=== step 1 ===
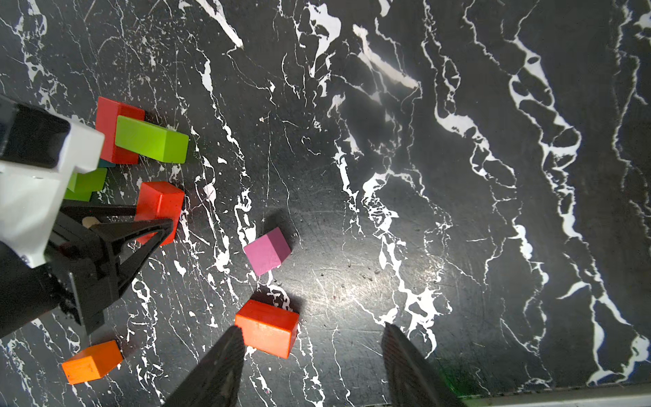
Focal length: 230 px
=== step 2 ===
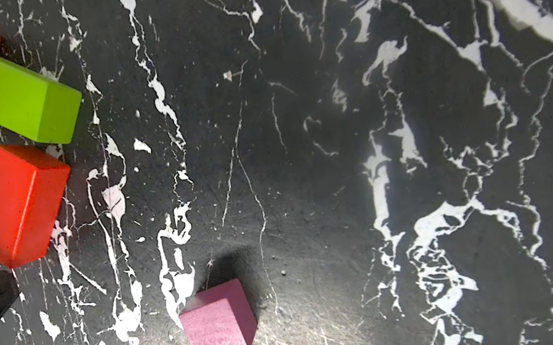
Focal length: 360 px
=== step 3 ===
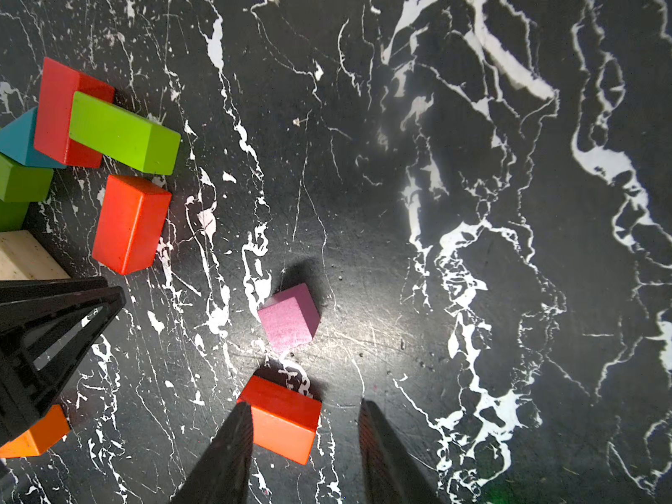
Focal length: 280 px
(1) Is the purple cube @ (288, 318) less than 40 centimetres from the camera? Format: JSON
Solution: {"value": true}
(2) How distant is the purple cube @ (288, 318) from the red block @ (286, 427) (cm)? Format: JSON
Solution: {"value_cm": 7.5}
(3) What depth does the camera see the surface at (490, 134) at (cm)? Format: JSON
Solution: {"value_cm": 17.4}
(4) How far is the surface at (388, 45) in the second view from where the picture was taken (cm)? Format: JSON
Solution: {"value_cm": 18.8}
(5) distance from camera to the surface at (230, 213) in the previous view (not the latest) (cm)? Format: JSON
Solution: {"value_cm": 19.7}
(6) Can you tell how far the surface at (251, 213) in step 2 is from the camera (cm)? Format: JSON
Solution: {"value_cm": 19.6}
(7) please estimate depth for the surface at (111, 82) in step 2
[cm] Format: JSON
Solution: {"value_cm": 20.0}
